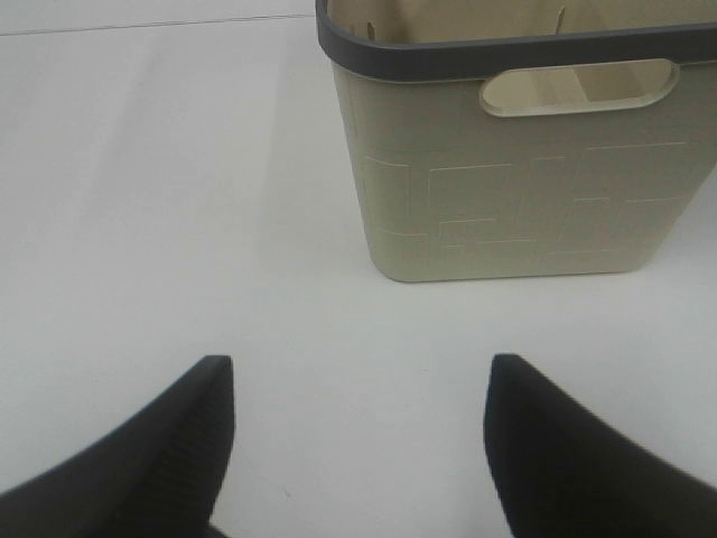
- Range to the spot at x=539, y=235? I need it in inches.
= 14.4
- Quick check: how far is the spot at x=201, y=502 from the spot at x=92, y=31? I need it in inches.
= 27.6
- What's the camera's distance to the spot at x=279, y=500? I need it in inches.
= 13.0
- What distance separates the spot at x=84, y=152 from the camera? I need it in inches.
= 21.0
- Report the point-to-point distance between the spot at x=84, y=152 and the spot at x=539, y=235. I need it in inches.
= 16.5
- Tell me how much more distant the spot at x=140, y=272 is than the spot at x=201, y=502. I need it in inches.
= 13.5
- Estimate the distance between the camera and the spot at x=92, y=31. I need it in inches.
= 26.2
